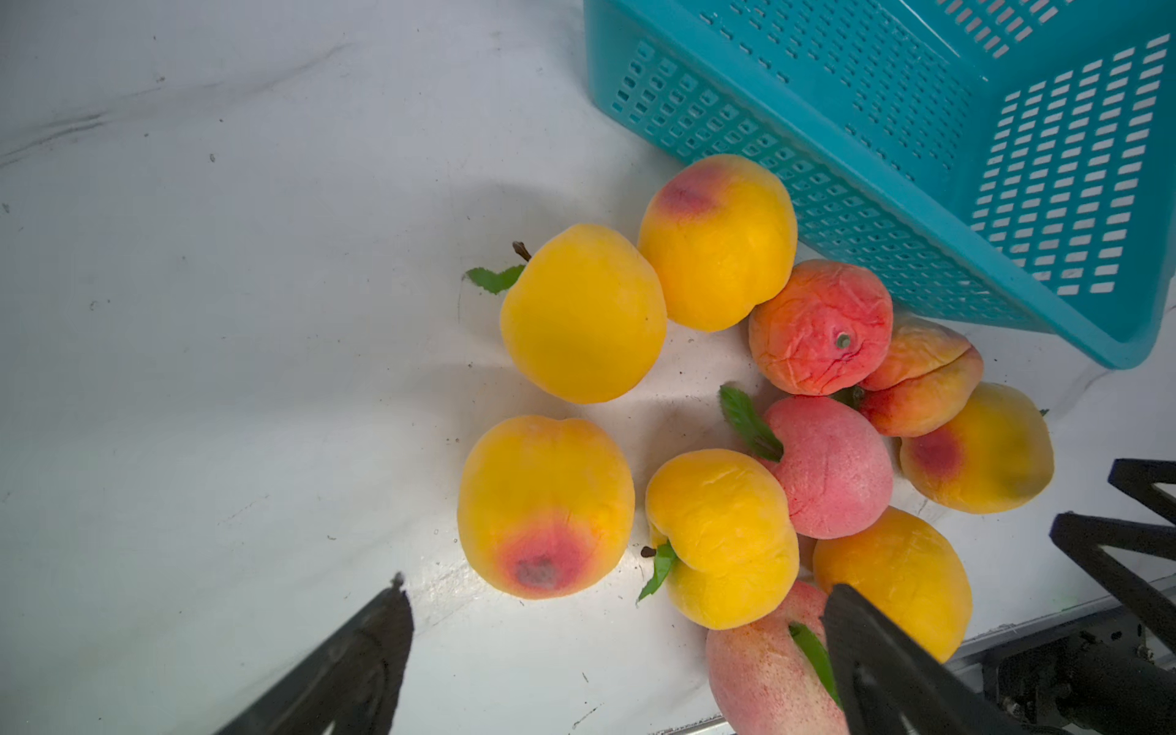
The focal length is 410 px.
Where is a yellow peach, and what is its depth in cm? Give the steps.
Location: (545, 501)
Edges: (458, 501), (633, 514)
Span in pixels = √((633 − 458)² + (514 − 501)²) = 175 px
Actual span ≈ 7.0 cm
Depth = focal length × actual span ÷ span in pixels = 410 × 7.0 ÷ 175 = 16.4 cm
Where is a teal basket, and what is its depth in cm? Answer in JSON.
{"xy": [961, 139], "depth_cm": 31.1}
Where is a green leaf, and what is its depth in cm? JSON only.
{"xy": [757, 435], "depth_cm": 23.8}
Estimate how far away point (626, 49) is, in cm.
17.2
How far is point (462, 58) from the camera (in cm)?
21.2
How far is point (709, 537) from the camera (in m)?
0.177
